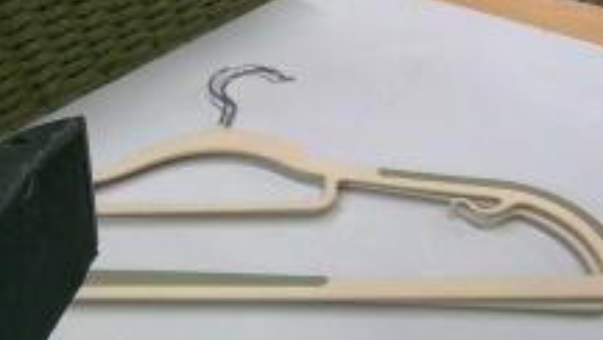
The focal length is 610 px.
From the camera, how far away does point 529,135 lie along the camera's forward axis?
1.184 ft

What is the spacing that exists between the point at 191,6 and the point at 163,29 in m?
0.030

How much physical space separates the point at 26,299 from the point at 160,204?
10.96 inches

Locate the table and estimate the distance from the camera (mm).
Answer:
(448, 90), 404 mm

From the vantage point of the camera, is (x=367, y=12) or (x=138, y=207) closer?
(x=138, y=207)

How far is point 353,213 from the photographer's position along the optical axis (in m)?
0.332

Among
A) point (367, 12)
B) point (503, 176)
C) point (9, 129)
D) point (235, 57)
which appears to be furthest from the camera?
point (367, 12)

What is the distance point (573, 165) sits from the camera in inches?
13.31

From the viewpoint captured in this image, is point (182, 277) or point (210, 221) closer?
point (182, 277)

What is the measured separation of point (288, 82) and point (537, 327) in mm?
239

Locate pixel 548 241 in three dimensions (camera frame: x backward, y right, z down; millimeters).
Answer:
(-301, 120, 34)

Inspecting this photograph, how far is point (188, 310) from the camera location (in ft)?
0.968

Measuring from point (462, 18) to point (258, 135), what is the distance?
207mm

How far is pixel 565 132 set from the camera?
0.360 metres

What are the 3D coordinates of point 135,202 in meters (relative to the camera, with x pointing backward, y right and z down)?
(-0.358, -0.097, 0.018)

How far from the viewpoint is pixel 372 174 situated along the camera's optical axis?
347 mm

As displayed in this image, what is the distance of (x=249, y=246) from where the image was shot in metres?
0.322

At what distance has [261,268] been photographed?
0.309 m
